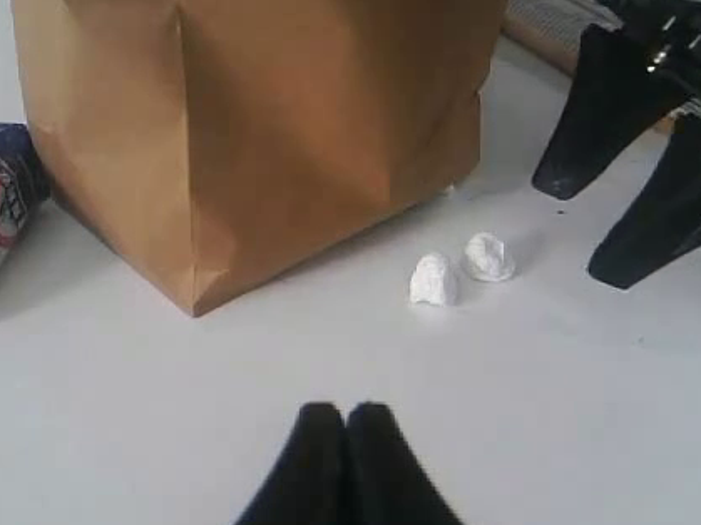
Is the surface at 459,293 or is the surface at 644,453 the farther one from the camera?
surface at 459,293
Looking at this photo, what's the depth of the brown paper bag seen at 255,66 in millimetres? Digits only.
312
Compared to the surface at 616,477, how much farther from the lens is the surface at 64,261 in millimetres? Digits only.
94
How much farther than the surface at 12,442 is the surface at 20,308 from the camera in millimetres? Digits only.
59
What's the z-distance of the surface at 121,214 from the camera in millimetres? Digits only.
363
